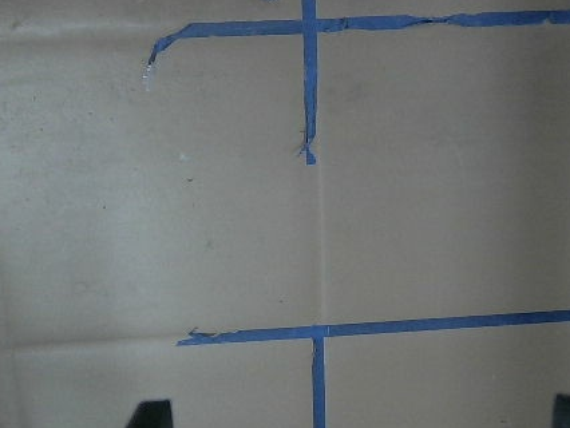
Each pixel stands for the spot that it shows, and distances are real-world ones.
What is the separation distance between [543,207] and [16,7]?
1.365 feet

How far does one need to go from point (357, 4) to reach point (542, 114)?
0.164m

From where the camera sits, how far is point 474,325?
50.5 centimetres

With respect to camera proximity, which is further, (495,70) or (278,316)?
(278,316)

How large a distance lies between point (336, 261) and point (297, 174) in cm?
7.6

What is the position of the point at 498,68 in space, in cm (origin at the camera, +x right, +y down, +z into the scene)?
(15.9, -10.8, 45.2)

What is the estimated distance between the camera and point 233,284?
0.489 meters

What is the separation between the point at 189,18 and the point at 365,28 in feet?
0.414

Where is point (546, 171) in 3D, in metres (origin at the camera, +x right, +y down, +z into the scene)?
(0.203, -0.033, 0.474)

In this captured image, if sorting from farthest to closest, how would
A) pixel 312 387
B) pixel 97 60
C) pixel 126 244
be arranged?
pixel 312 387
pixel 126 244
pixel 97 60

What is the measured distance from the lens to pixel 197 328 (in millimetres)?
498

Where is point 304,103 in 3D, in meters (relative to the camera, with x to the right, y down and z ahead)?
(0.014, -0.081, 0.455)

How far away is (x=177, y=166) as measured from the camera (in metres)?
0.464

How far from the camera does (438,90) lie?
0.455 m

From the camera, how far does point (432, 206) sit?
478 mm

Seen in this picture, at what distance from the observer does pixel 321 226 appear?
1.573 feet

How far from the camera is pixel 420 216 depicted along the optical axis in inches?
18.89

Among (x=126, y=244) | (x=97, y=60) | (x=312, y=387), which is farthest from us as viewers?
(x=312, y=387)

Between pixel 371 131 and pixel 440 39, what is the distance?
0.084 meters

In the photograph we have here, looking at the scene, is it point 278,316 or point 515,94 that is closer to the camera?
point 515,94

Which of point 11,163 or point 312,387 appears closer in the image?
point 11,163

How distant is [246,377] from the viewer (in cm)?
51.0
